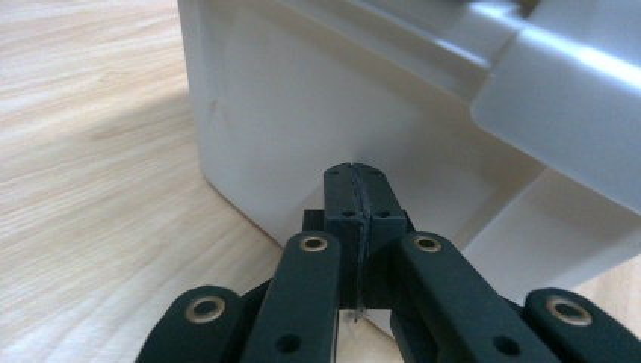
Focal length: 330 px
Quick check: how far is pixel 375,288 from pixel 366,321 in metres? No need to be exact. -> 0.08 m
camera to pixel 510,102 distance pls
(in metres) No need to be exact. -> 0.06 m
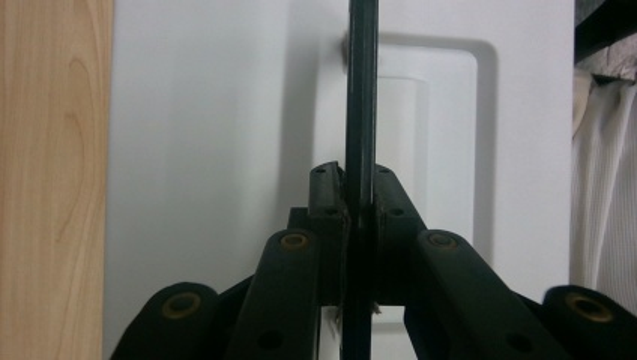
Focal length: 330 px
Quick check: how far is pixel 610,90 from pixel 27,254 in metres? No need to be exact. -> 0.55 m
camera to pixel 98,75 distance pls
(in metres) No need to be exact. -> 0.25 m
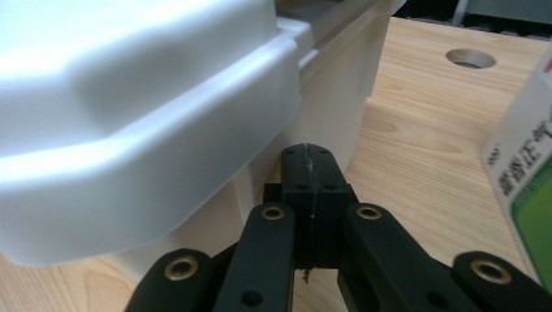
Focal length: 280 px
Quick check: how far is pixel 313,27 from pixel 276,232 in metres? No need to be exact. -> 0.06 m
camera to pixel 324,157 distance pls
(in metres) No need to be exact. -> 0.09 m
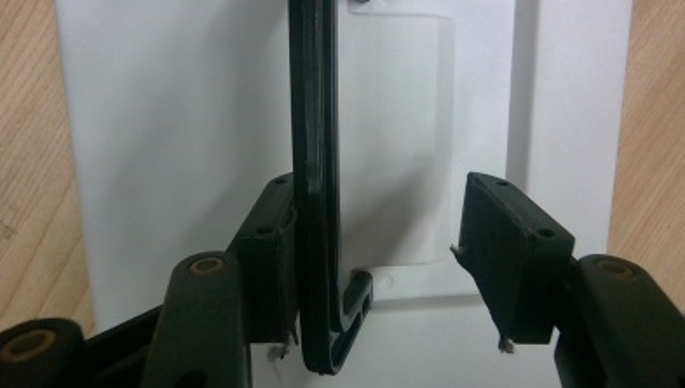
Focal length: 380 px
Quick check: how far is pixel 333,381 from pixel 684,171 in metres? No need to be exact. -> 0.17 m
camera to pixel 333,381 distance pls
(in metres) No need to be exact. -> 0.14 m
